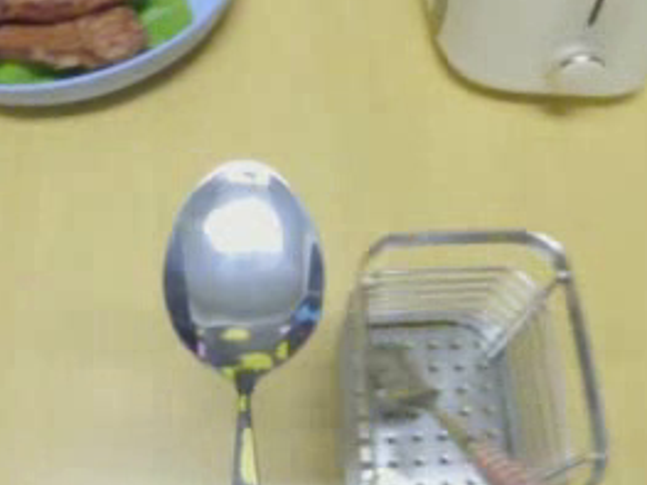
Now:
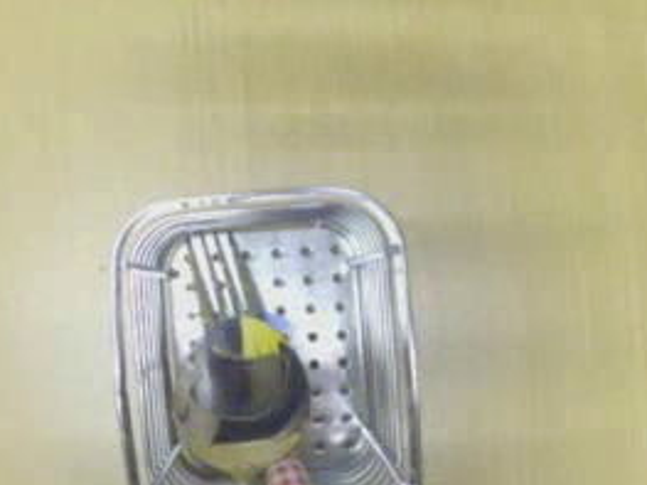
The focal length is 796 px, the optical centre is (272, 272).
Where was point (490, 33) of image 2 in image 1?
[580, 192]
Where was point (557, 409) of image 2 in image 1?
out of view
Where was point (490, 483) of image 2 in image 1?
out of view
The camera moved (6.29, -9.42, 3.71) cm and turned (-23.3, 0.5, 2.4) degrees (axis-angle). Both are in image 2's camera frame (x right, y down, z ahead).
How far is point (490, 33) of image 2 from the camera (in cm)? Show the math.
Match in image 1: (580, 192)
Lens distortion: too large to triangulate
Depth by eye ≈ 30.6 cm
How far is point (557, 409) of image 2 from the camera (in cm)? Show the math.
Match in image 1: out of view, so can't triangulate
Depth by eye ≈ 29.4 cm
